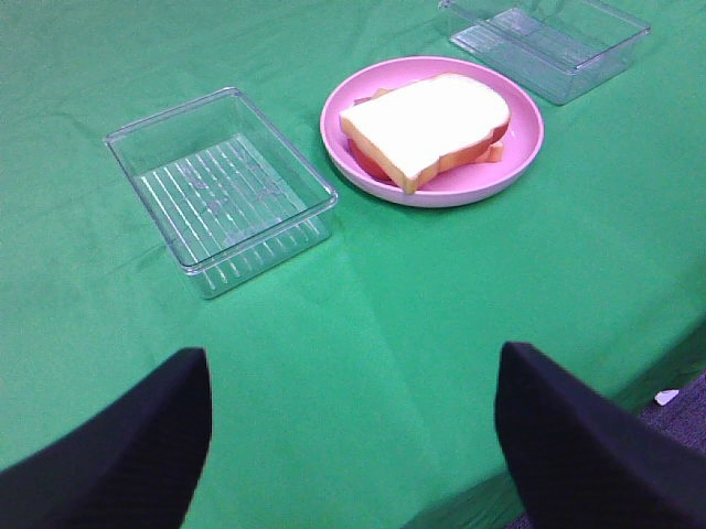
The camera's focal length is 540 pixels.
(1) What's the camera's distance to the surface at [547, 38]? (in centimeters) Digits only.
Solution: 66.7
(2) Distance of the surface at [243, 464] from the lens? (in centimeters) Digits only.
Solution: 35.1
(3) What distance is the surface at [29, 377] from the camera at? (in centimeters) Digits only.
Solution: 39.4
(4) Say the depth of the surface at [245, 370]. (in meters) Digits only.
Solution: 0.393
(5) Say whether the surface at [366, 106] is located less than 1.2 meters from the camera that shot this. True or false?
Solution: True
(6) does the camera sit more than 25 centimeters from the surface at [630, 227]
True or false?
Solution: True
